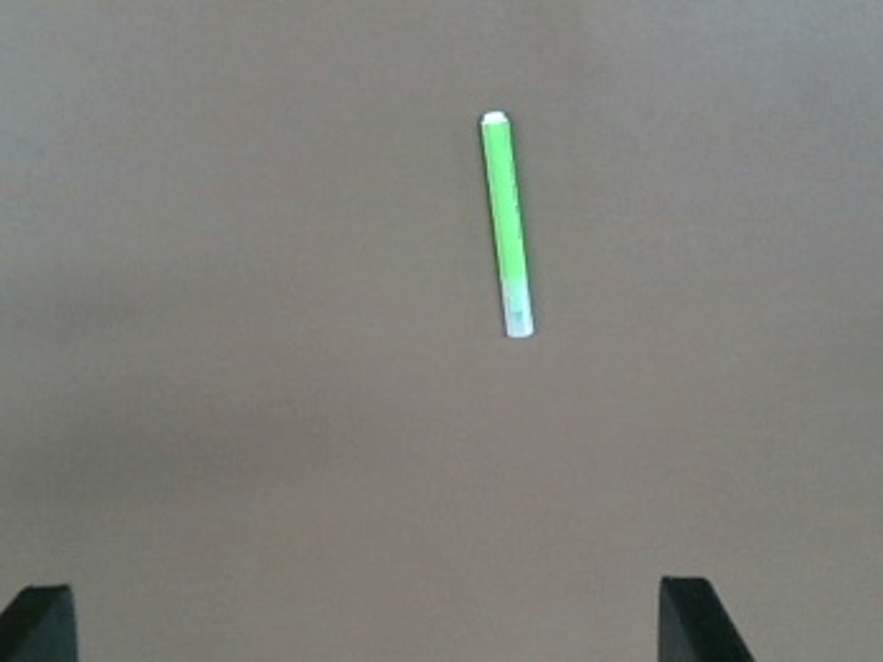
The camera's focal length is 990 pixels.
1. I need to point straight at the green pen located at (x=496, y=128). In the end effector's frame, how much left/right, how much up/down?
4.5 centimeters to the right, 8.3 centimeters up
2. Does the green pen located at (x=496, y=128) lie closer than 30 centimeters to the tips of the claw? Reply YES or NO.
NO
